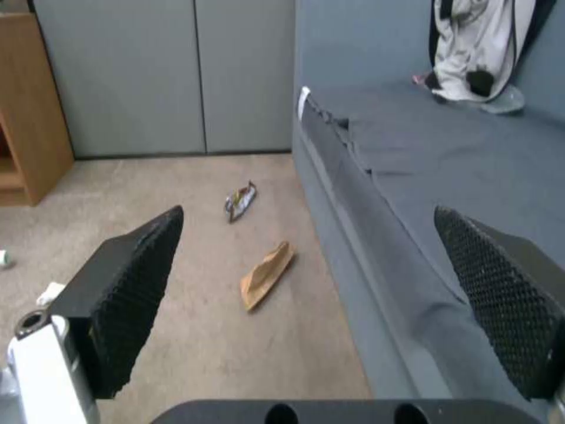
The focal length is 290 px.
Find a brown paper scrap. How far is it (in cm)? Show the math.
Location: (266, 276)
Edges: (242, 299), (293, 248)
Apparent size = sqrt((293 - 242)^2 + (299 - 248)^2) = 72 px
True size: about 20.3 cm
Distance from the camera = focal length * true size / apparent size = 290 * 20.3 / 72 = 81.8 cm
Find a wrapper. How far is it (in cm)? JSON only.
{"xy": [239, 201], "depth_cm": 103.5}
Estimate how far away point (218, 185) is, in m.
1.15
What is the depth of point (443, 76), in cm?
96.1
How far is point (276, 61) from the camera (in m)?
1.22
